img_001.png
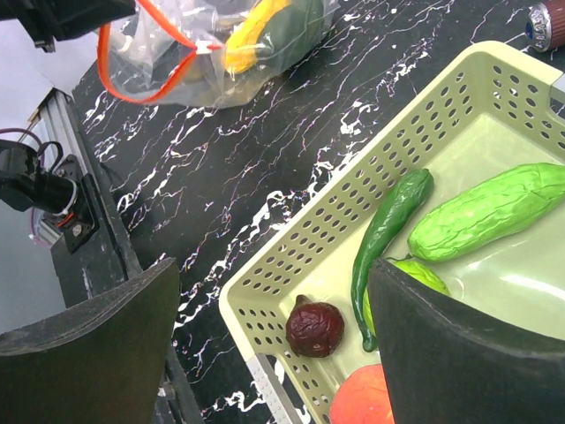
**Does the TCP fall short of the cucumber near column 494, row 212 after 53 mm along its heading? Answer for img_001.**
Yes

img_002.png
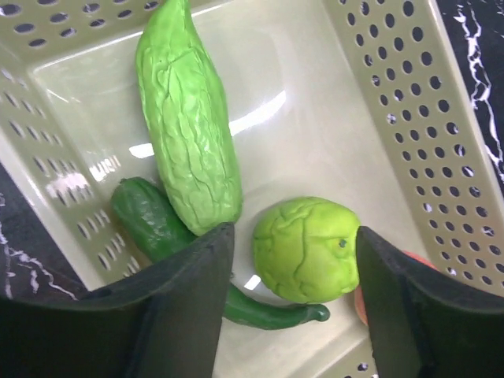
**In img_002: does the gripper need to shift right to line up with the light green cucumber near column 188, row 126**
No

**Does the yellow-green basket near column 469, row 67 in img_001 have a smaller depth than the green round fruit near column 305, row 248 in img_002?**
No

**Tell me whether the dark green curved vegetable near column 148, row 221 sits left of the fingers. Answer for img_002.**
Yes

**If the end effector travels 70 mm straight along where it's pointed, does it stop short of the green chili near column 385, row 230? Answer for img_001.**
Yes

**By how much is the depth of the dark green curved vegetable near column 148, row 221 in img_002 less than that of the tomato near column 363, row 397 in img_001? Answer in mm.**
88 mm

